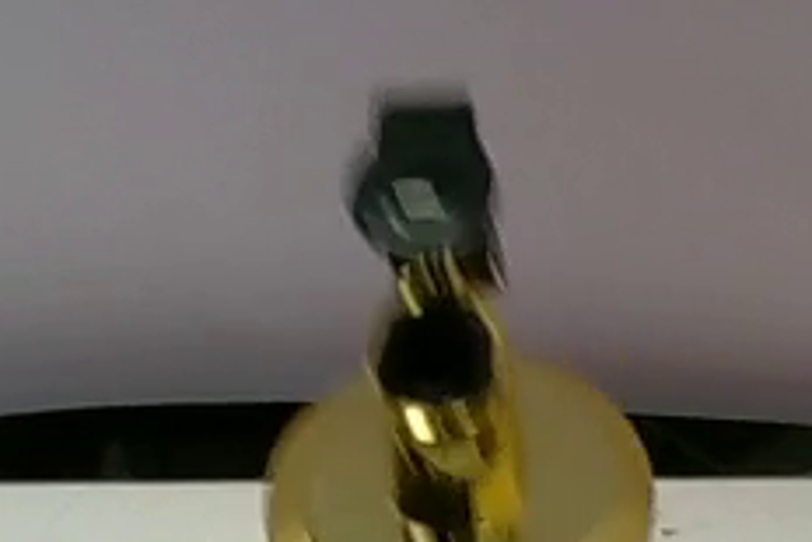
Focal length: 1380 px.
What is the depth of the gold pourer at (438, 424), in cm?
12.2
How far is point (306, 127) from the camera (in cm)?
40.3
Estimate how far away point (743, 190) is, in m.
0.411
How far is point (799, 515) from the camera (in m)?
0.446
